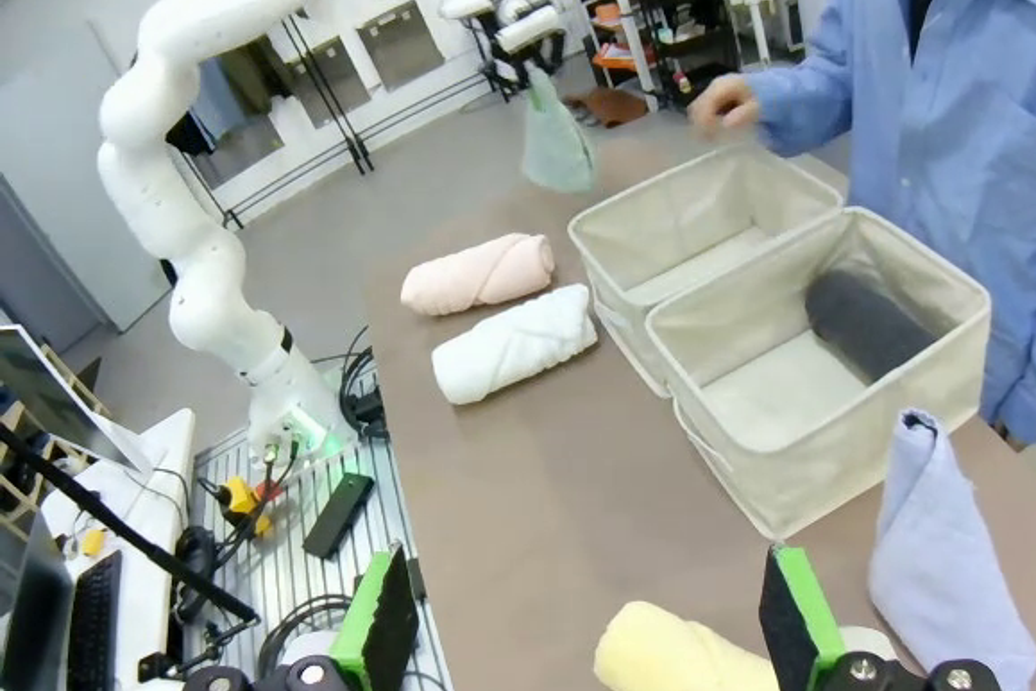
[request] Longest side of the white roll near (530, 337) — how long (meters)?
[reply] 0.205 m
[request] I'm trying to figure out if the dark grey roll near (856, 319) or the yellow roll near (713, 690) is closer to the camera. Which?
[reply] The yellow roll
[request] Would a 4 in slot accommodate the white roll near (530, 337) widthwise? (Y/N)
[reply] Y
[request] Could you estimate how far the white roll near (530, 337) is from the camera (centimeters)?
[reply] 79.3 cm
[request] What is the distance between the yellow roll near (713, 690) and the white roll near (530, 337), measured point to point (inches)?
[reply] 18.9 in
